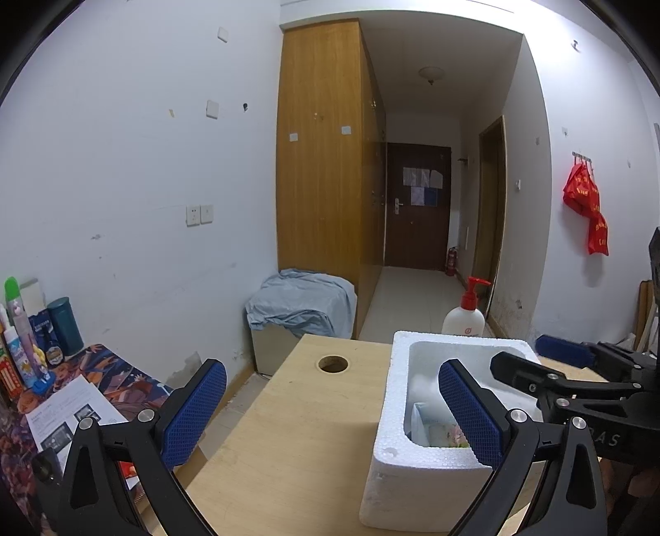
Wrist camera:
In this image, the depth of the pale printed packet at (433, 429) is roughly 26.1 cm.
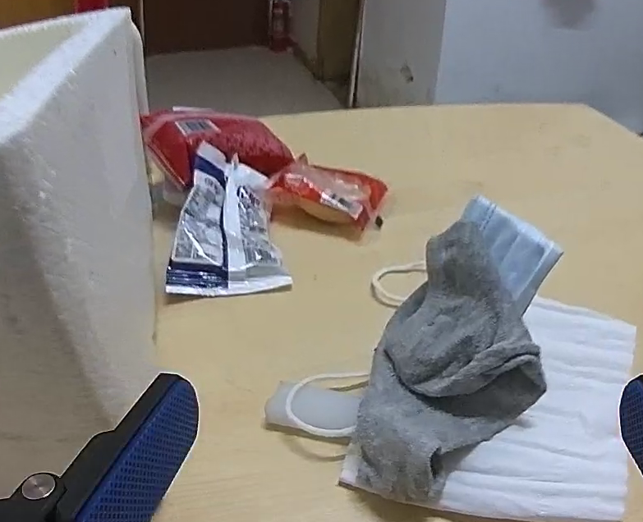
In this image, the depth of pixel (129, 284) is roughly 20.7 cm.
